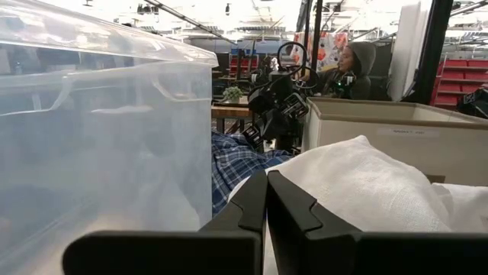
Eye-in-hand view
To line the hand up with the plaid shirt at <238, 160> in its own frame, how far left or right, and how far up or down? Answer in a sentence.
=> The sideways and vertical offset from the gripper's axis to the plaid shirt at <238, 160> is 1.0 in to the left and 6.1 in down.
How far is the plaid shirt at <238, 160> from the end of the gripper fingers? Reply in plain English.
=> Straight-line range from the fingertips to the plaid shirt at <238, 160>: 15.4 in.
